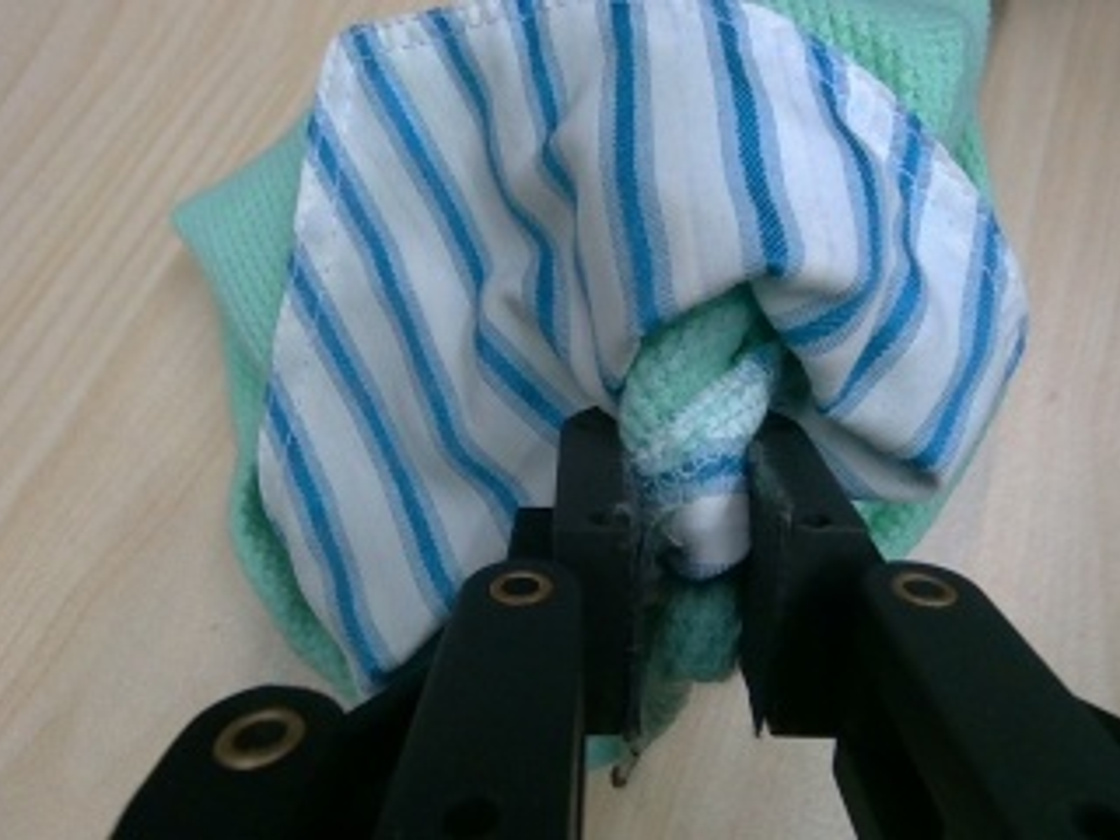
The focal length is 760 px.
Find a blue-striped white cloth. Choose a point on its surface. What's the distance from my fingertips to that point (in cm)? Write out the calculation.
Where the fingertips would meet: pixel (678, 463), depth ~ 11.2 cm
Blue-striped white cloth: pixel (554, 250), depth ~ 9.9 cm
Forward = object depth - fingertip depth = 9.9 - 11.2 = -1.3 cm
Right of the fingertips ~ -1.7 cm
Down from the fingertips ~ -2.9 cm
Distance = sqrt(forward**2 + right**2 + down**2) = sqrt((-1.3)**2 + (-1.7)**2 + (-2.9)**2) = 3.6 cm
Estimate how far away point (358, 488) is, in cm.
11.3
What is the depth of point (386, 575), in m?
0.112
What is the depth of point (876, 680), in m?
0.068
